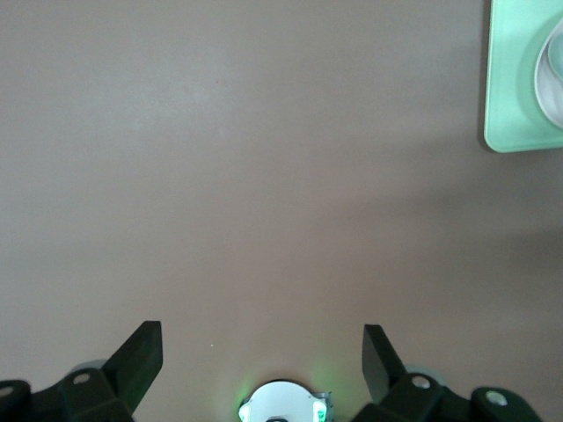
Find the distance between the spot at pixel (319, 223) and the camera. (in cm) 62.2
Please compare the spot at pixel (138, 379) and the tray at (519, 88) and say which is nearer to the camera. spot at pixel (138, 379)
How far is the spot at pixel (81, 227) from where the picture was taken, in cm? 64.2
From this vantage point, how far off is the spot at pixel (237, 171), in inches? 23.7
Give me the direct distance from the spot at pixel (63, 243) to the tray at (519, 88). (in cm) 85.4
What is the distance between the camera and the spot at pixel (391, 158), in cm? 58.6
